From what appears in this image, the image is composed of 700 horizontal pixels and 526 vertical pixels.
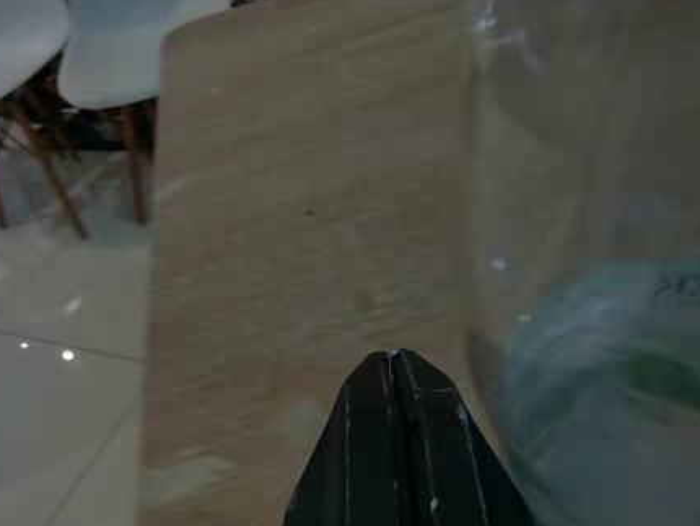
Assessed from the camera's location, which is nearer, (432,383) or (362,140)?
(432,383)

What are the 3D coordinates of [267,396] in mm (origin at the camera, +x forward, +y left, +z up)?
(226, 29, -47)

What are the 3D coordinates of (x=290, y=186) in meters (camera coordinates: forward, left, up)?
(0.327, 0.030, 0.037)

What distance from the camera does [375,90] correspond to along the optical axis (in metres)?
0.386

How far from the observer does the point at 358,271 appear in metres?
0.267

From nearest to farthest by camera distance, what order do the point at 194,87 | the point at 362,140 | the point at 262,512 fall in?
the point at 262,512 → the point at 362,140 → the point at 194,87

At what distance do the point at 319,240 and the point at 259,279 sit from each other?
0.032 meters

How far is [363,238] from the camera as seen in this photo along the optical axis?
11.11 inches

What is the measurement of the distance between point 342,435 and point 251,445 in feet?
0.462

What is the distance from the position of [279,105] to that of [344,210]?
0.423ft

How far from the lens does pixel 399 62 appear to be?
407mm

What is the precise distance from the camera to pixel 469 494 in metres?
0.070

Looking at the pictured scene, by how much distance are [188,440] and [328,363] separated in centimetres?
5.5

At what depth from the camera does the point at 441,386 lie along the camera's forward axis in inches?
3.49

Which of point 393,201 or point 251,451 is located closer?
point 251,451

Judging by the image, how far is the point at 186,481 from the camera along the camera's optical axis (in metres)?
0.207

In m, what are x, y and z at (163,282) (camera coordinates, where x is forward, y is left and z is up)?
(0.291, 0.083, -0.009)

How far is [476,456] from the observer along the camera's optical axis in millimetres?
76

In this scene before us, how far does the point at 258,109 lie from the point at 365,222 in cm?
14.8

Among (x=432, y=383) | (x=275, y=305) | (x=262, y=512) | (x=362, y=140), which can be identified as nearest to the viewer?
(x=432, y=383)

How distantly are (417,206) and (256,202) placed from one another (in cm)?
8.2

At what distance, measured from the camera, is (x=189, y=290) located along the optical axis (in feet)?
0.922
